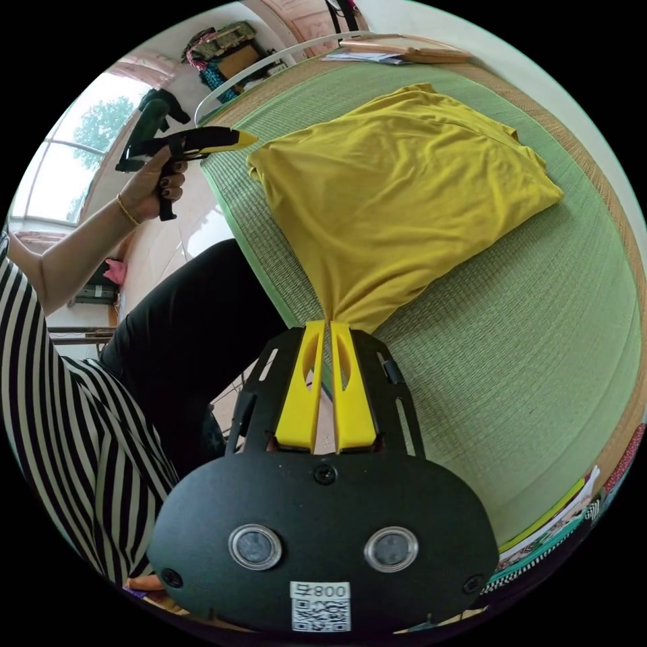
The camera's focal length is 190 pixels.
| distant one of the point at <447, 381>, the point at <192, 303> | the point at <192, 303> |
